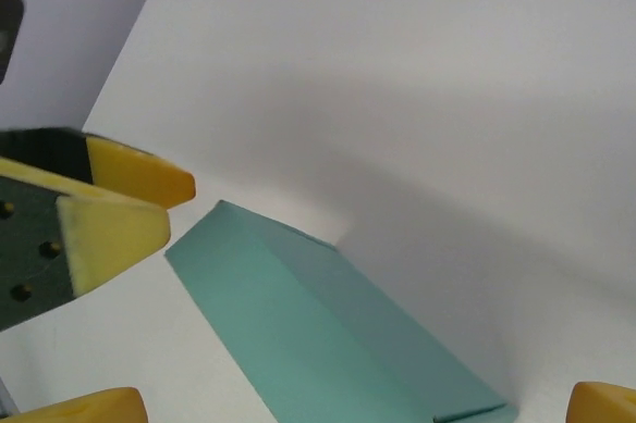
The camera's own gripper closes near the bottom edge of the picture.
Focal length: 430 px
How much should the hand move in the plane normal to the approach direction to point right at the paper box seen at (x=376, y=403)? right: 0.7 cm / down: 2.6 cm
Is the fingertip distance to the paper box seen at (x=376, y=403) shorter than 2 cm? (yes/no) no
